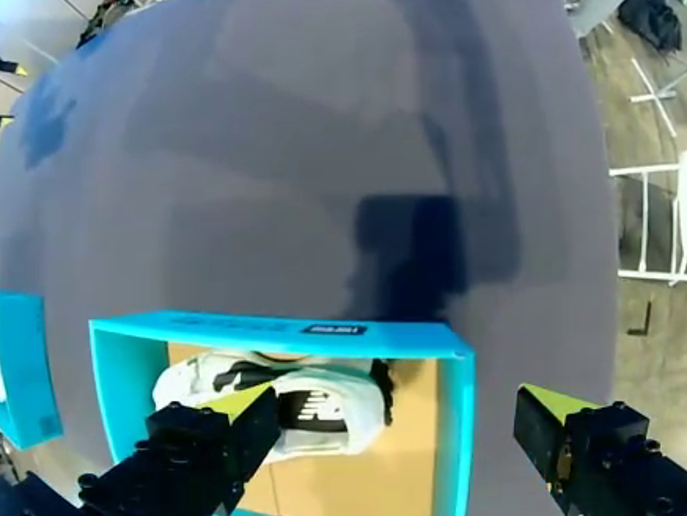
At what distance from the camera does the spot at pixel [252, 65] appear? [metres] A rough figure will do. That's 0.42 metres.
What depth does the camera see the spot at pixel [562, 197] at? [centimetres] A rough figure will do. 34 centimetres, roughly.
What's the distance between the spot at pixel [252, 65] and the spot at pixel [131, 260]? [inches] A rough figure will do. Best guess: 13 inches.
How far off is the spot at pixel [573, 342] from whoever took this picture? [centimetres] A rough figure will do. 32 centimetres or so.
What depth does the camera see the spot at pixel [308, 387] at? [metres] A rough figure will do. It's 0.28 metres away.
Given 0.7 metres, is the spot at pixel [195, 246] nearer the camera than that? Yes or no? Yes
